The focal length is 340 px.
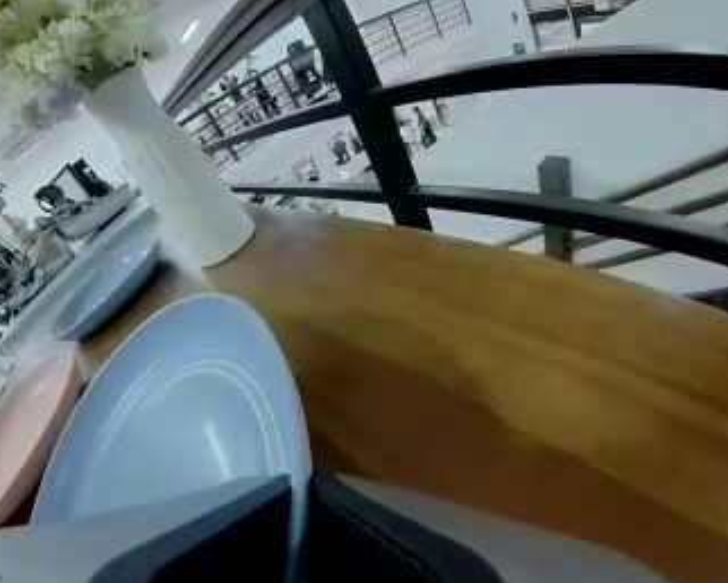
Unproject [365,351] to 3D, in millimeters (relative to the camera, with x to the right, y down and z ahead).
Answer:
(1, 35, 200)

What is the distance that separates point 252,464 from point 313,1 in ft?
1.791

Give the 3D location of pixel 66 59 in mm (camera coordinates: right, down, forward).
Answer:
(-249, -209, 196)

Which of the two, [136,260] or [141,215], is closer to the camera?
[136,260]

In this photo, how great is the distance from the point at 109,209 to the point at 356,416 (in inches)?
64.85

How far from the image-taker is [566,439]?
125 mm

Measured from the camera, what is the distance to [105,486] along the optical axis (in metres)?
0.157

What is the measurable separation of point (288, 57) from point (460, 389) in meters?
5.644

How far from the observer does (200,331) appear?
0.560 ft

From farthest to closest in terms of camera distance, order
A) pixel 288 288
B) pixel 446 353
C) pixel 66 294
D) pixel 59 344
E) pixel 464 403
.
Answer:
pixel 66 294
pixel 59 344
pixel 288 288
pixel 446 353
pixel 464 403

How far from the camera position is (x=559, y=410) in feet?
0.441

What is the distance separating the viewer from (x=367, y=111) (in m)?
0.495

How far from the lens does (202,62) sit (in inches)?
25.83

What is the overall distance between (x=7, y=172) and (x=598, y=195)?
579.5 centimetres

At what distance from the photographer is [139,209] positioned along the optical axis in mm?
1099

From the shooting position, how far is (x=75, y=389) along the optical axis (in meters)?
0.264

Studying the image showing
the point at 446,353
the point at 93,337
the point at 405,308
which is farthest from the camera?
the point at 93,337

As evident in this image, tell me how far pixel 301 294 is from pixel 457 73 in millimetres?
318

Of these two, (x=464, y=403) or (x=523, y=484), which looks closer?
(x=523, y=484)

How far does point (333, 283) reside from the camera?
0.860 feet

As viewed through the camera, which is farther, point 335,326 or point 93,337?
point 93,337

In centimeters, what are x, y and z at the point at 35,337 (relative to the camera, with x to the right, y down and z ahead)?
(-79.4, 10.6, 59.6)

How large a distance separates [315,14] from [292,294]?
42.1 centimetres
